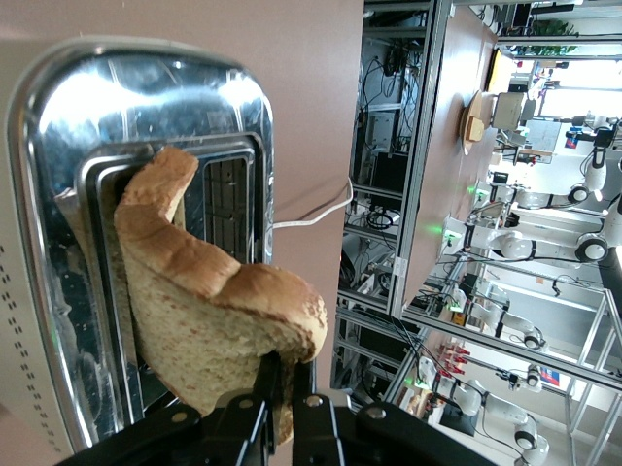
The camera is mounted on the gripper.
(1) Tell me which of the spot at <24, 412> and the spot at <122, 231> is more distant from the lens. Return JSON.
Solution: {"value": "spot at <24, 412>"}
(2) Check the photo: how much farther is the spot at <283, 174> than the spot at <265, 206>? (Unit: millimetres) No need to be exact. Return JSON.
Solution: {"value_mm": 331}
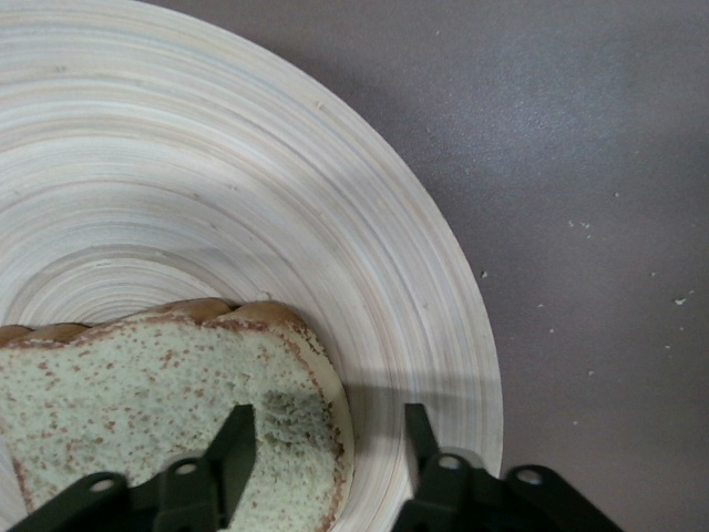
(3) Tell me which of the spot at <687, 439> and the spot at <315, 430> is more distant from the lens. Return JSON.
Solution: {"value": "spot at <687, 439>"}
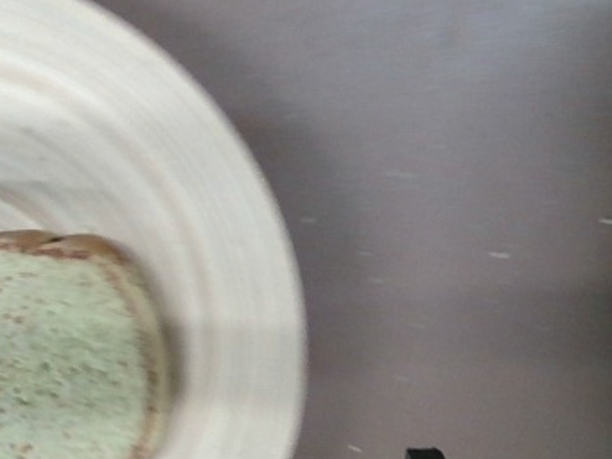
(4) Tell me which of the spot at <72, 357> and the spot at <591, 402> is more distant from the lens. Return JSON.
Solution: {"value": "spot at <591, 402>"}
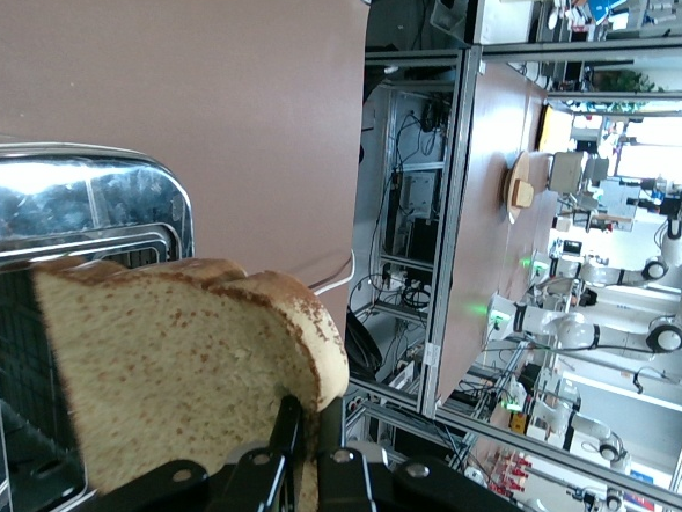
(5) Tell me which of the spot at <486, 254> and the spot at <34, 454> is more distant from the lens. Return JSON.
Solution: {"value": "spot at <486, 254>"}
